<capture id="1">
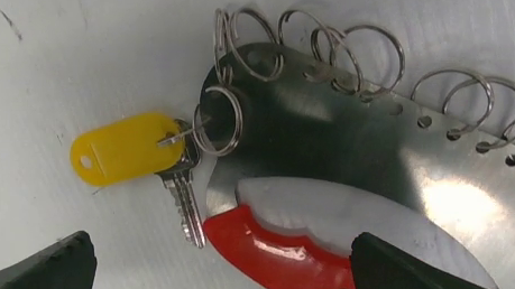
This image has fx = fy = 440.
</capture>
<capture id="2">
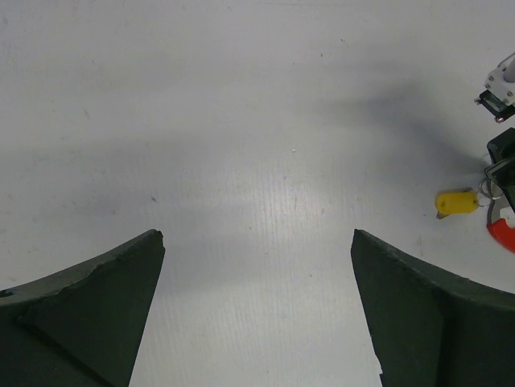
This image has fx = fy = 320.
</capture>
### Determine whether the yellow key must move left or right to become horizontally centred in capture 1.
right

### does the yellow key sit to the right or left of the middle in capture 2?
right

